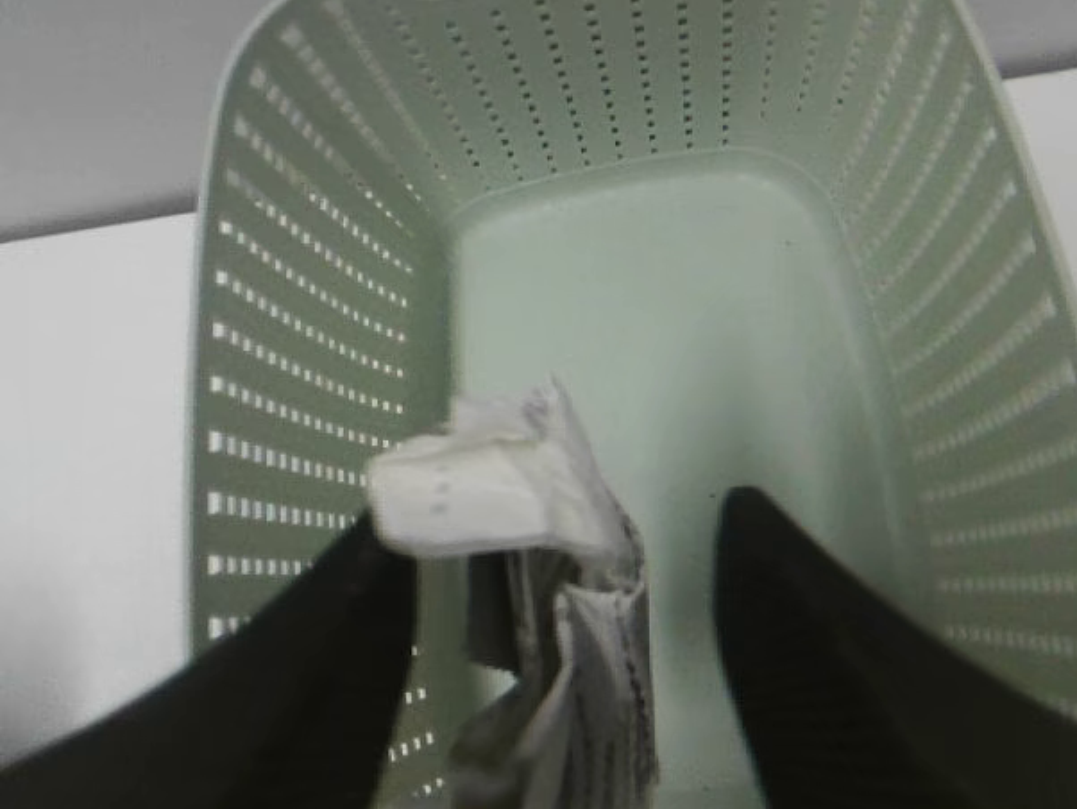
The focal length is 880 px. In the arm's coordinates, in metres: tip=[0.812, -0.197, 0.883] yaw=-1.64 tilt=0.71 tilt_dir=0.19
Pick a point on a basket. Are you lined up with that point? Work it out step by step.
Basket: at (741, 206)
Where the gripper would land if it went straight down: (647, 582)
Gap right in the picture ≈ 0.028 m
Gap up in the picture ≈ 0.094 m
Picture right, in the arm's axes = (cos(yaw), sin(yaw)) = (cos(-1.64), sin(-1.64)) = (-0.069, -0.998)
Picture up, in the arm's axes = (-sin(yaw), cos(yaw)) = (0.998, -0.069)
Move = gap right * picture right + gap up * picture up = 0.028 * (-0.069, -0.998) + 0.094 * (0.998, -0.069) = (0.092, -0.034) m
New position = tip + move = (0.812, -0.197) + (0.092, -0.034) = (0.904, -0.231) m
Distance to move = sqrt(0.092^2 + (-0.034)^2) = 0.098 m
Lined up (within 0.02 m)? 0.098 >= 0.02, so no
